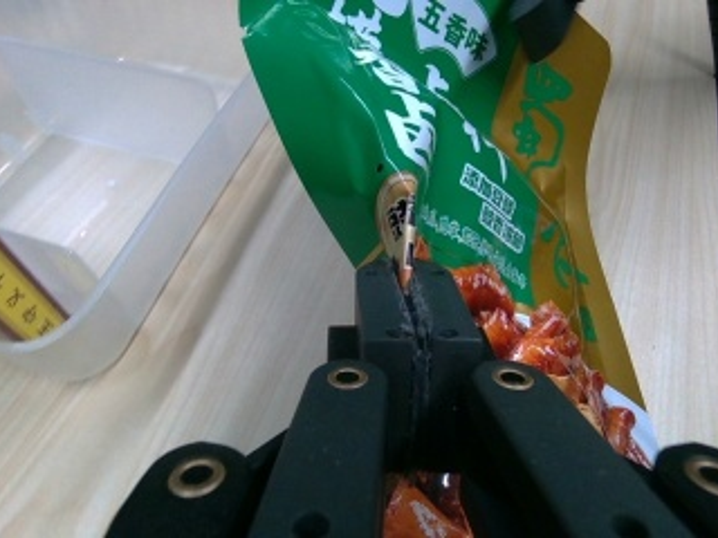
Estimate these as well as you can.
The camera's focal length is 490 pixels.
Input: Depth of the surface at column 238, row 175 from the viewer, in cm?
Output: 28.0 cm from the camera.
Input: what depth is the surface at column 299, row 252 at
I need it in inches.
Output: Looks like 9.9 in.
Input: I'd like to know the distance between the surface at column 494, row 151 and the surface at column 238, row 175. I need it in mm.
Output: Roughly 170 mm in a straight line.
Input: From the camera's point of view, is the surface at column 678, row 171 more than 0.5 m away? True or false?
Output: False
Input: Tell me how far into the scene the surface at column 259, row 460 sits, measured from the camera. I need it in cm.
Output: Its depth is about 6.3 cm.
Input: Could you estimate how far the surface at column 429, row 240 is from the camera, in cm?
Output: The camera is 13.0 cm from the surface at column 429, row 240.
